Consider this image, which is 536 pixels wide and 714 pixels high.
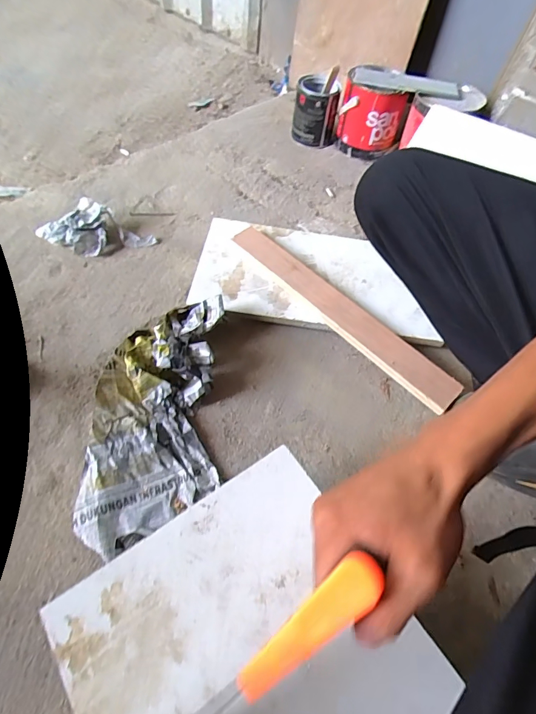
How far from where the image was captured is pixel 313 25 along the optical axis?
109.1cm

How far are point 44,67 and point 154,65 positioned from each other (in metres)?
0.327

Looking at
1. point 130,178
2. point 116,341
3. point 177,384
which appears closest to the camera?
point 177,384

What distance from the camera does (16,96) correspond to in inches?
39.92

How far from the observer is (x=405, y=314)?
0.648m

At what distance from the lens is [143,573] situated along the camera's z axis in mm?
356

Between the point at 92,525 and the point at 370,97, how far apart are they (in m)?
1.011

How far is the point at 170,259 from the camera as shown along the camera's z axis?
0.719 metres

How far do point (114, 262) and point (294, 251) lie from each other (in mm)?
331

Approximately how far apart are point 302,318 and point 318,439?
19.9 cm

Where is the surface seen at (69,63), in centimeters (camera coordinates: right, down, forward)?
(-59.9, -88.6, 116.1)

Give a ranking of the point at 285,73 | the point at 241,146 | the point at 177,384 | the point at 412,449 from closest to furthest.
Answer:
1. the point at 412,449
2. the point at 177,384
3. the point at 241,146
4. the point at 285,73

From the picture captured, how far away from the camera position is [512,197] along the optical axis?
392 mm

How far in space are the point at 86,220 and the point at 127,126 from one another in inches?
19.25

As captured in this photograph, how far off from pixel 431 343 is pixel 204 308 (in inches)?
14.67

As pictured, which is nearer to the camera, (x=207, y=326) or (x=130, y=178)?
(x=207, y=326)

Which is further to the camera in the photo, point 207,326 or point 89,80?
point 89,80

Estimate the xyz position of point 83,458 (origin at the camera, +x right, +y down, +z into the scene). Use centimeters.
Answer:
(-24.0, 13.2, 50.1)

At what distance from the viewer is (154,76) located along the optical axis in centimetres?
118.5

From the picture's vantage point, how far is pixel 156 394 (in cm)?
53.2

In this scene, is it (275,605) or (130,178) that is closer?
(275,605)

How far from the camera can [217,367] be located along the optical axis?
0.602m

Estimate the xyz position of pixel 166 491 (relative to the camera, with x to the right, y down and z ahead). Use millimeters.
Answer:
(-128, 170, 486)
